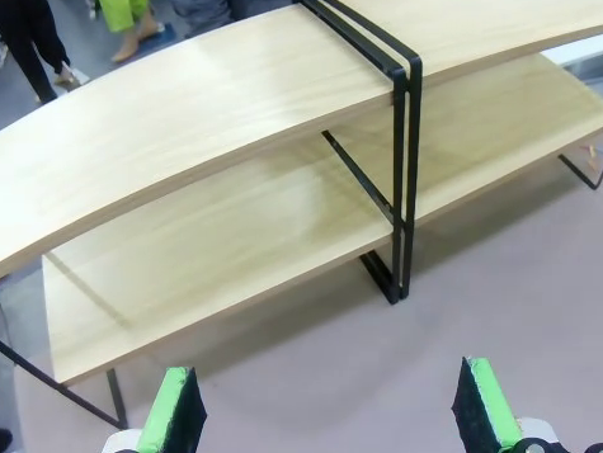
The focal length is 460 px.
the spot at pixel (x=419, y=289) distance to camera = 60.7 cm.
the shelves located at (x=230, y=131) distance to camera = 33.6 cm.
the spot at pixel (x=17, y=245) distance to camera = 30.5 cm.
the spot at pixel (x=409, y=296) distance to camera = 60.2 cm.
